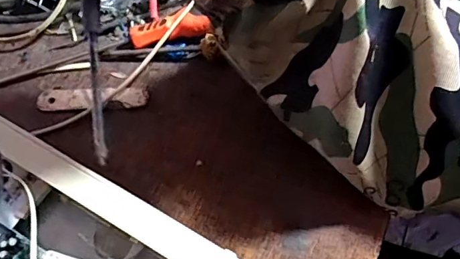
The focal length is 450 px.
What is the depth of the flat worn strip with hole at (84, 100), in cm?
36.3
